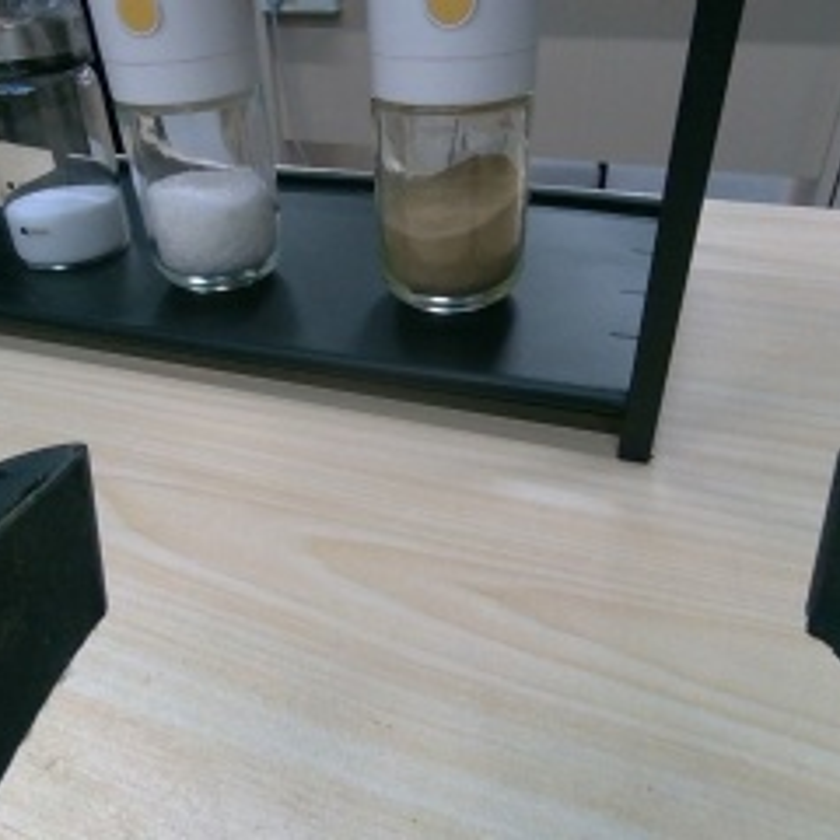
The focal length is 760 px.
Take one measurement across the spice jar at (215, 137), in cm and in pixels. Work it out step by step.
Actual size ~ 5.7 cm
Edges: (128, 149), (270, 130)
Size in the image = sqrt((270 - 128)**2 + (149 - 130)**2) = 143 px
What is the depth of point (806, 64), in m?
1.332
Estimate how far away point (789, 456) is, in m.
0.244
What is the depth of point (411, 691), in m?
0.177
